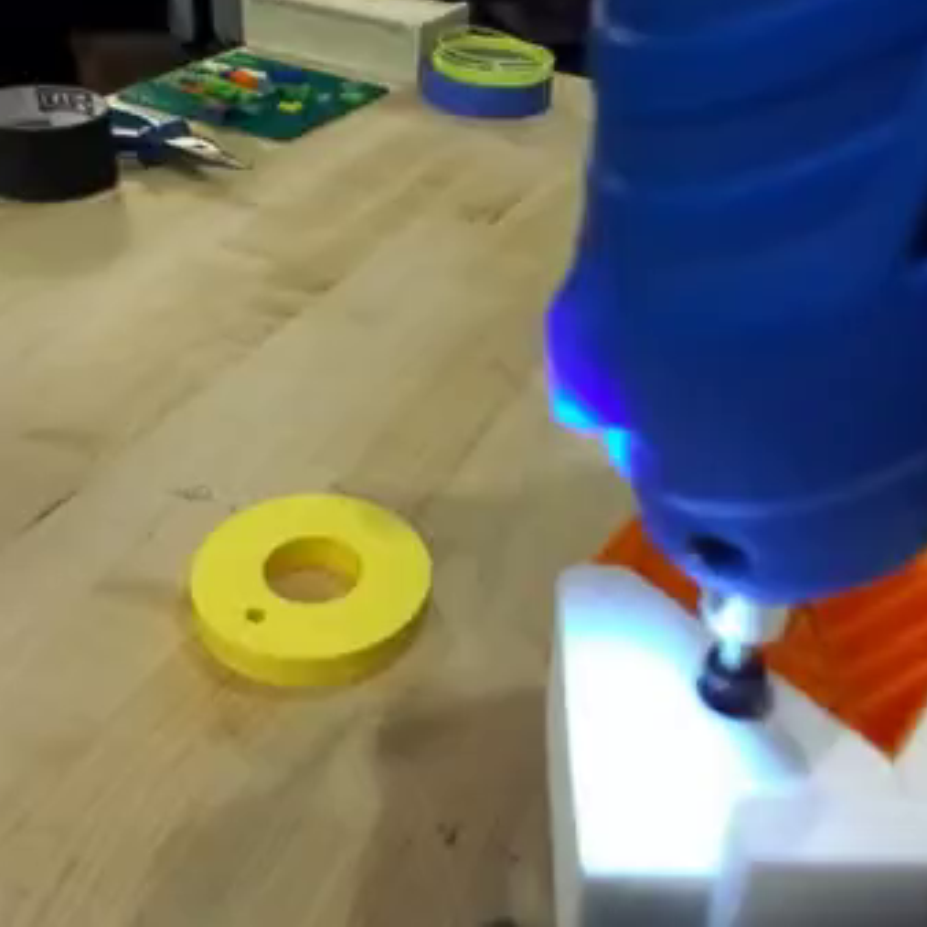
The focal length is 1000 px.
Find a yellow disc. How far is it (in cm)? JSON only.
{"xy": [305, 643], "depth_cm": 34.5}
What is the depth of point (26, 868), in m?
0.287
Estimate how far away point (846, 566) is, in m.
0.111
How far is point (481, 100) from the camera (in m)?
0.849
